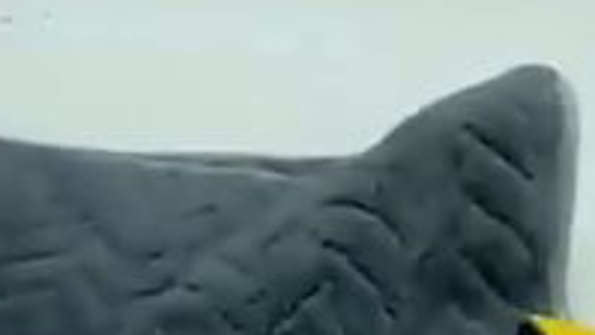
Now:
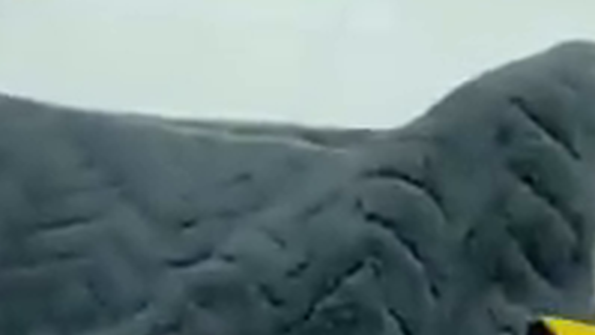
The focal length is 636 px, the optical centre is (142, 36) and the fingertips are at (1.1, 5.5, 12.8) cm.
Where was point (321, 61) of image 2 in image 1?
[289, 90]
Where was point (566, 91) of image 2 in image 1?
[518, 115]
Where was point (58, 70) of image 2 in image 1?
[29, 106]
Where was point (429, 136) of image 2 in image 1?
[383, 163]
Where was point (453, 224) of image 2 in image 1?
[408, 246]
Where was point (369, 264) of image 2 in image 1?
[325, 289]
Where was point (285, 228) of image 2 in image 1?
[246, 256]
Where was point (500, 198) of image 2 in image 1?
[454, 221]
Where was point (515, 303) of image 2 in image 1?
[473, 320]
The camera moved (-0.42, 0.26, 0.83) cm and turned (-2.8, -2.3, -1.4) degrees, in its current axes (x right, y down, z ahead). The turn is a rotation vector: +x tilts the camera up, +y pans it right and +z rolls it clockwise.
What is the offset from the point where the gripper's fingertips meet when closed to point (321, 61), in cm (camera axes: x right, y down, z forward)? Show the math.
Match in image 1: (289, 90)
Lens distortion: too large to triangulate
Depth by eye: about 33.2 cm
Right of the camera: about 9.6 cm
Down from the camera: about 1.3 cm
Offset = (right, down, depth) - fingertips = (9.6, 1.3, 33.2) - (1.1, 5.5, 12.8) = (8.5, -4.2, 20.4) cm
Between the fingers? no
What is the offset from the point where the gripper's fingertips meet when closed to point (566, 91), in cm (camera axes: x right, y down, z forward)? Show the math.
Match in image 1: (518, 115)
Lens distortion: too large to triangulate
Depth by eye: about 15.3 cm
Right of the camera: about 12.2 cm
Down from the camera: about 1.6 cm
Offset = (right, down, depth) - fingertips = (12.2, 1.6, 15.3) - (1.1, 5.5, 12.8) = (11.1, -3.9, 2.5) cm
Between the fingers? no
